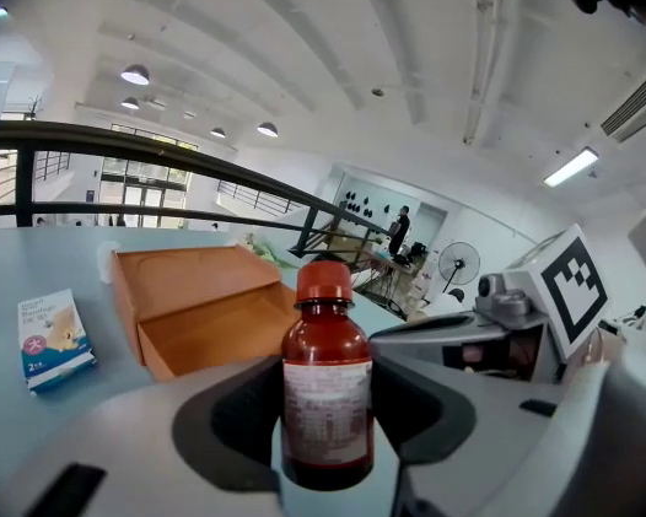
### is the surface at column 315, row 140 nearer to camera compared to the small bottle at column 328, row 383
No.

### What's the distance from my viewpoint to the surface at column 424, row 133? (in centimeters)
330.3 centimeters.

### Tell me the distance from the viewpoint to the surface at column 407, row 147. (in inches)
139.2 inches.

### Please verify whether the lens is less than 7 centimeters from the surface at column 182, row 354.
No.

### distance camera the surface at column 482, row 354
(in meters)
0.090 meters.

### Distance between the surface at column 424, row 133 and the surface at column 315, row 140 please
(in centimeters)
267.5 centimeters.

